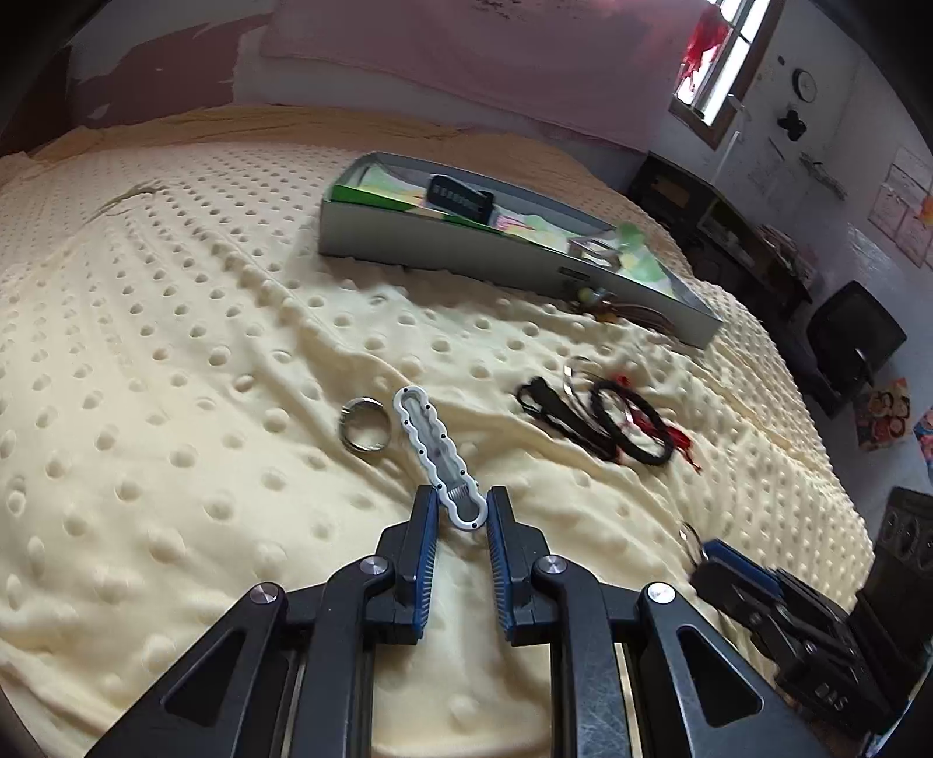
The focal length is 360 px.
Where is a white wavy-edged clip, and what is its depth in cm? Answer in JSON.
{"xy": [425, 430], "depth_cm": 12.9}
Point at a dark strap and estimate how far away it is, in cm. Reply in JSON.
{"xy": [604, 385], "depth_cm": 18.1}
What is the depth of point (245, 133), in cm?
55.7
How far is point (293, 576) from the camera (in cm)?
7.6
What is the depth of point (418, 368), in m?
0.146
